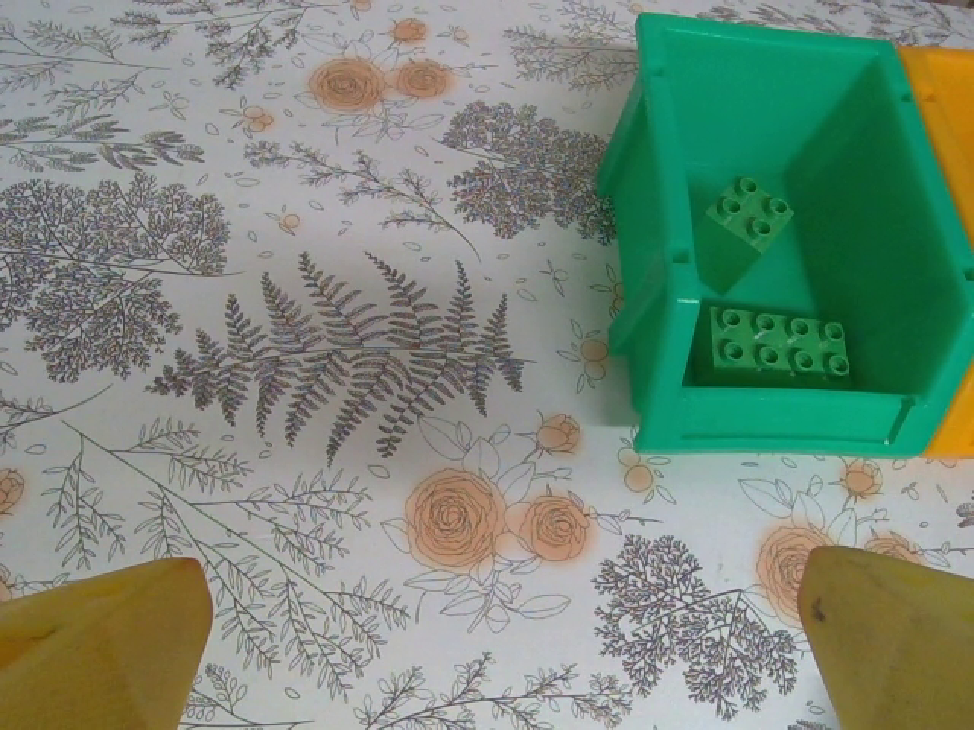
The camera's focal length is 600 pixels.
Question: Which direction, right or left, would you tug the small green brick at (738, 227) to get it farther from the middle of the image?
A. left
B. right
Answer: B. right

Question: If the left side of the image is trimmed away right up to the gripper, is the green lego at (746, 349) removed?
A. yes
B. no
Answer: B. no

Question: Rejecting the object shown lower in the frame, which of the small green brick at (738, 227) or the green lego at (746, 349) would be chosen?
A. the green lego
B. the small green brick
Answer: B. the small green brick

